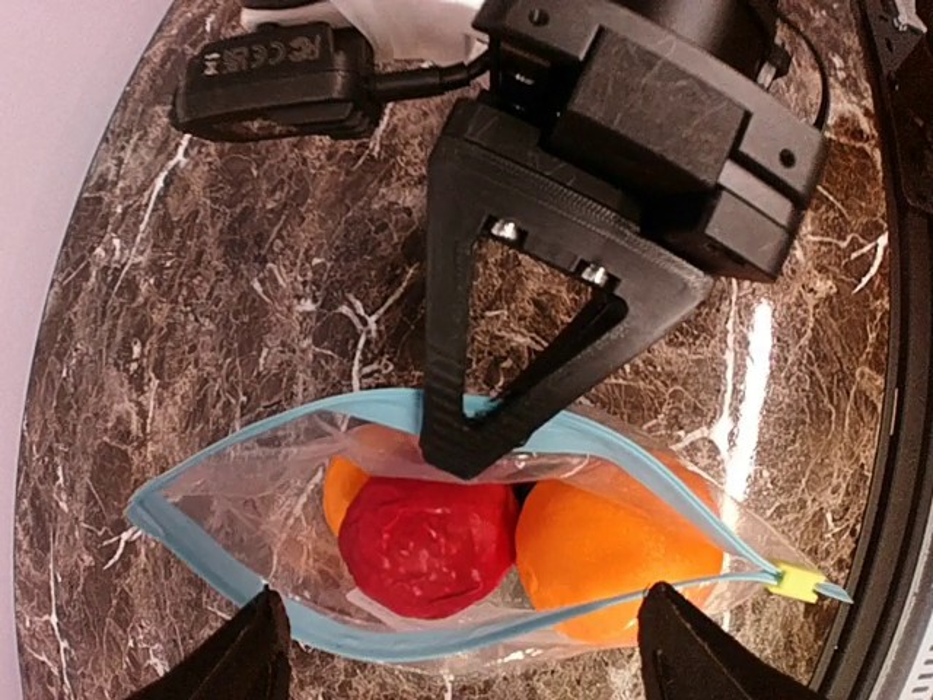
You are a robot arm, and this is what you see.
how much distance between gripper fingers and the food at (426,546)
2.7 inches

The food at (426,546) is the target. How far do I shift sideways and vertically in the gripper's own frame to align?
0.5 inches to the left, 1.4 inches down

